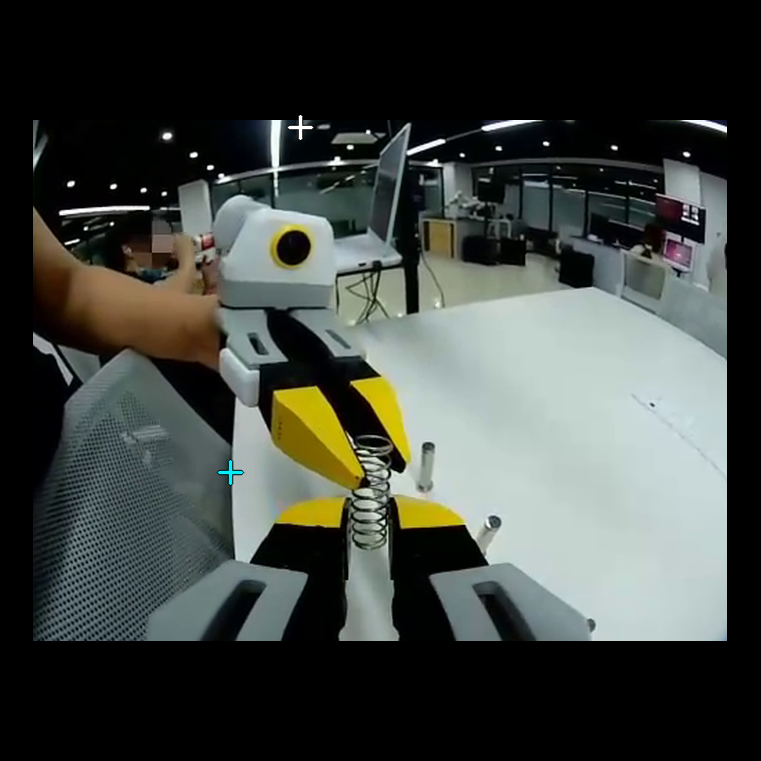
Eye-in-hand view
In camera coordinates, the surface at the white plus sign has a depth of 309 centimetres.
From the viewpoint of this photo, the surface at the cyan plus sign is 30 centimetres away.
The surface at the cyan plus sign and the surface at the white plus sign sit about 493 centimetres from each other.
